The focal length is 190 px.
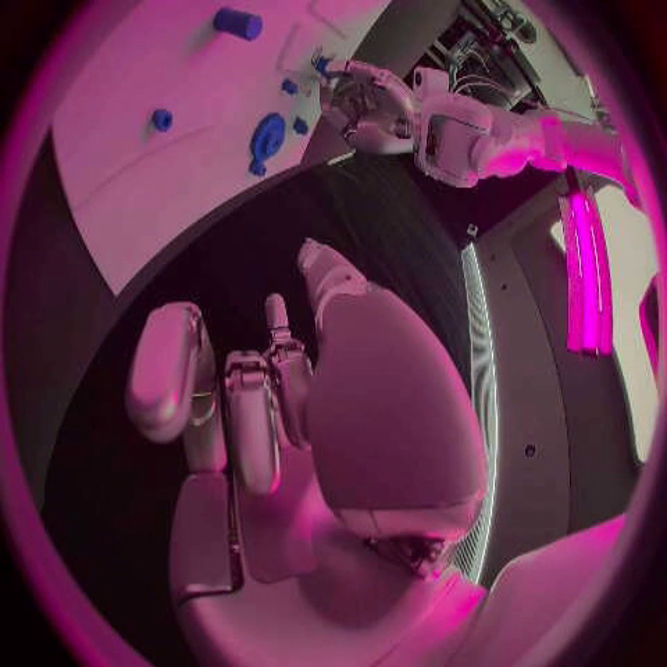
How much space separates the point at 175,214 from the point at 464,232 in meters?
3.102

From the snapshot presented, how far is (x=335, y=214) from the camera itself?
0.957m

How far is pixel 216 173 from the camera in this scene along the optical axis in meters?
0.179

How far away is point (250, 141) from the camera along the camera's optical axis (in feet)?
0.615

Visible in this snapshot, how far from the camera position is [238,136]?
164 millimetres

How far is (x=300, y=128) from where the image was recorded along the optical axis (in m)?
0.233

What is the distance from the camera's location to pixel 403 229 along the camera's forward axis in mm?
1398

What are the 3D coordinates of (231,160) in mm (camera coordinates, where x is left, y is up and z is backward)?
(124, 179, -185)

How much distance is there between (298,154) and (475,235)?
9.644 feet

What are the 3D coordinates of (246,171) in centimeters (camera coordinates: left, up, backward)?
(12.3, 19.7, -23.1)

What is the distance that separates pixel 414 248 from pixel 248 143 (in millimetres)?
1530

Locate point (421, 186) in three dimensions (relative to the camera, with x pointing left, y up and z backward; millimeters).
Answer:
(-1284, 1609, -2095)

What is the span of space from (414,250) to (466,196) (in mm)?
1606

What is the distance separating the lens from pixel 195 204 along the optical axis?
185 millimetres

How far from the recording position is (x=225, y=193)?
0.226 m

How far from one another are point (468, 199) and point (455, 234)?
0.460 m

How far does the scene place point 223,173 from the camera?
0.621 feet
